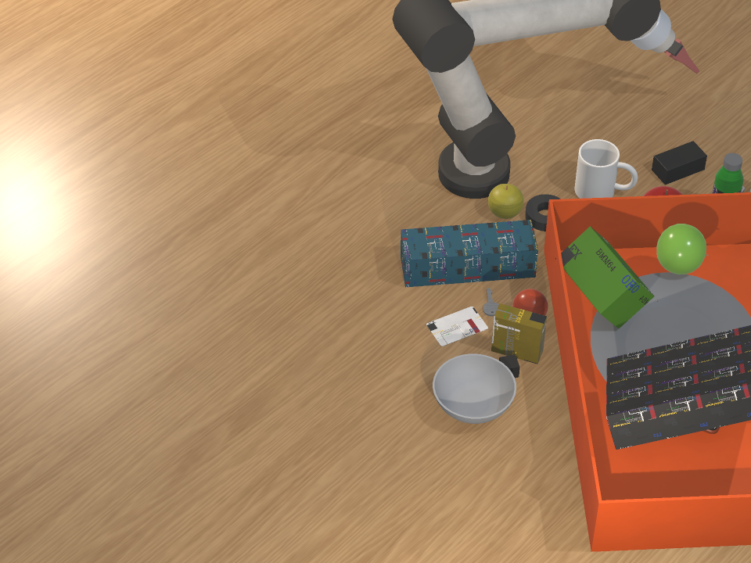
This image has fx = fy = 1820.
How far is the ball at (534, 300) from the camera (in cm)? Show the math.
Actual span ≈ 5.2 cm
Edge pixels: (515, 295), (547, 304)
Span in pixels = √((547 − 515)² + (304 − 295)²) = 33 px
Depth = focal length × actual span ÷ span in pixels = 1820 × 5.2 ÷ 33 = 286.8 cm
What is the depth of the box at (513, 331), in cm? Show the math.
Actual span ≈ 8.2 cm
Edge pixels: (493, 326), (544, 340)
Span in pixels = √((544 − 493)² + (340 − 326)²) = 53 px
Depth = focal length × actual span ÷ span in pixels = 1820 × 8.2 ÷ 53 = 281.6 cm
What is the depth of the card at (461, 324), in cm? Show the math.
Actual span ≈ 8.2 cm
Edge pixels: (433, 335), (480, 317)
Span in pixels = √((480 − 433)² + (335 − 317)²) = 50 px
Depth = focal length × actual span ÷ span in pixels = 1820 × 8.2 ÷ 50 = 298.5 cm
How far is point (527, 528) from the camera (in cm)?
266.2
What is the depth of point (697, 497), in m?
2.553
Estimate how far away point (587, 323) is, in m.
2.927
